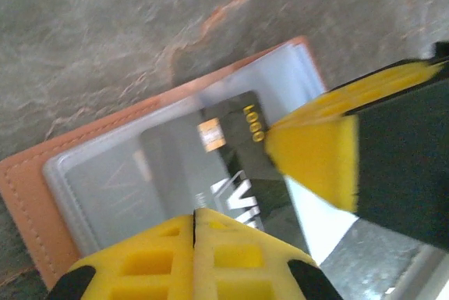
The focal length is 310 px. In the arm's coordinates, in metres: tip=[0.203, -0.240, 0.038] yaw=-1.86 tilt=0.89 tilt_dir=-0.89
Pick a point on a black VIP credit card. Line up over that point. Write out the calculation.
Black VIP credit card: at (207, 159)
Where the gripper would land: (161, 220)
Offset right in the picture ≈ 0.011 m
Offset up in the picture ≈ 0.022 m
Picture right, in the arm's axes = (cos(yaw), sin(yaw)) = (cos(-1.86), sin(-1.86)) = (-0.285, -0.958)
Picture up, in the arm's axes = (-sin(yaw), cos(yaw)) = (0.958, -0.285)
Move = offset right * picture right + offset up * picture up = 0.011 * (-0.285, -0.958) + 0.022 * (0.958, -0.285) = (0.018, -0.017) m
Goal = tip + move = (0.203, -0.240) + (0.018, -0.017) = (0.221, -0.257) m
Length of the move = sqrt(0.018^2 + (-0.017)^2) = 0.025 m
Lined up to begin with (within 0.02 m)? 0.025 >= 0.02, so no
